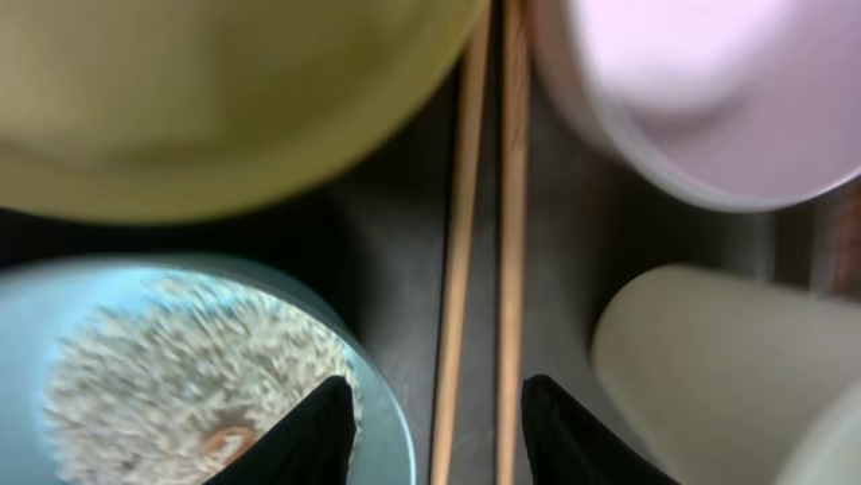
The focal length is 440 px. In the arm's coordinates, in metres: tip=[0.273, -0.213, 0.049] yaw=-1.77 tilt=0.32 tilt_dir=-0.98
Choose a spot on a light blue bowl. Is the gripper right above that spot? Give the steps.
Light blue bowl: pixel (51, 291)
Where the gripper would land: (395, 307)
Error right in the image ~ -0.094 m
Error up in the image ~ 0.014 m
Image right, in the arm's axes = (cos(yaw), sin(yaw)) = (cos(-1.77), sin(-1.77)) = (-0.198, -0.980)
Image up, in the arm's axes = (-sin(yaw), cos(yaw)) = (0.980, -0.198)
Move = error right * image right + error up * image up = -0.094 * (-0.198, -0.980) + 0.014 * (0.980, -0.198) = (0.032, 0.089) m
Goal = tip + move = (0.273, -0.213) + (0.032, 0.089) = (0.305, -0.124) m
Length of the move = sqrt(0.032**2 + 0.089**2) = 0.095 m
Lined up (within 0.02 m)? 0.095 >= 0.02, so no
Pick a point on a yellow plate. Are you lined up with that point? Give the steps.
Yellow plate: pixel (351, 99)
Where the gripper would land: (395, 307)
Error right in the image ~ -0.012 m
Error up in the image ~ 0.066 m
Image right, in the arm's axes = (cos(yaw), sin(yaw)) = (cos(-1.77), sin(-1.77)) = (-0.198, -0.980)
Image up, in the arm's axes = (-sin(yaw), cos(yaw)) = (0.980, -0.198)
Move = error right * image right + error up * image up = -0.012 * (-0.198, -0.980) + 0.066 * (0.980, -0.198) = (0.067, -0.001) m
Goal = tip + move = (0.273, -0.213) + (0.067, -0.001) = (0.340, -0.214) m
Length of the move = sqrt(0.067**2 + (-0.001)**2) = 0.067 m
Lined up (within 0.02 m)? 0.067 >= 0.02, so no
